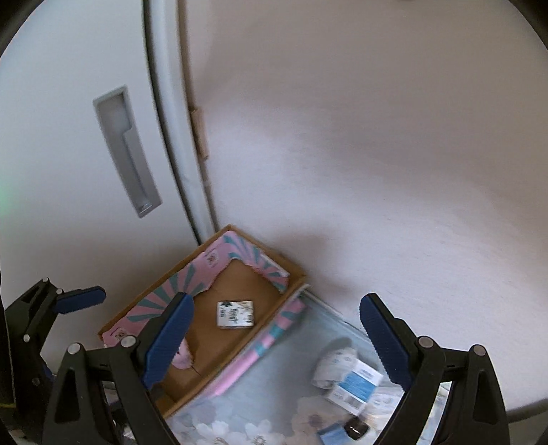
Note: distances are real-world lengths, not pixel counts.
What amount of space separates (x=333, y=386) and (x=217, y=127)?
0.419 meters

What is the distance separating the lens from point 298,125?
209 mm

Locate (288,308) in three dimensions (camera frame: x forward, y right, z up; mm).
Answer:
(336, 24, -139)

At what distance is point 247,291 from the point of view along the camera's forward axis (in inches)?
14.74

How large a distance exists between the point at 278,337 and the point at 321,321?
78 mm

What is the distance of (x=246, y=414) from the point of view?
22.5cm

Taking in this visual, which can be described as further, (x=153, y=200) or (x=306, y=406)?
(x=153, y=200)

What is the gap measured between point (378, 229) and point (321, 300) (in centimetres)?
19.2

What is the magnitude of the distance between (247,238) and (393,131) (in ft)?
0.912

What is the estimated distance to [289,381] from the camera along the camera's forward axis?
0.265 metres

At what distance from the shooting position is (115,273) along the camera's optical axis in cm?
33.2

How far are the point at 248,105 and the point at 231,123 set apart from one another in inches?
1.73

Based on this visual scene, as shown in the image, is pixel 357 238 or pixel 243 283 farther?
pixel 243 283

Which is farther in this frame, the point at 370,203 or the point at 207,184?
the point at 207,184

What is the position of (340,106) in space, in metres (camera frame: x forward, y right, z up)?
(0.169, 0.059, 0.104)

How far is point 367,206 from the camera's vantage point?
0.678 feet

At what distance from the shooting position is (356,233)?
9.22 inches

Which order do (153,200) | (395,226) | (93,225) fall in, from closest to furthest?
1. (395,226)
2. (93,225)
3. (153,200)

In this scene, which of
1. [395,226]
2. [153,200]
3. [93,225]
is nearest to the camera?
[395,226]

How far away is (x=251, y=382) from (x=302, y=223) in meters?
0.250

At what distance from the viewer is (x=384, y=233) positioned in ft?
0.680

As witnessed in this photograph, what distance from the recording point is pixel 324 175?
8.81 inches

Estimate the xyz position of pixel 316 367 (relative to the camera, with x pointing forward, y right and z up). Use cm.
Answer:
(27.9, 6.6, -22.3)
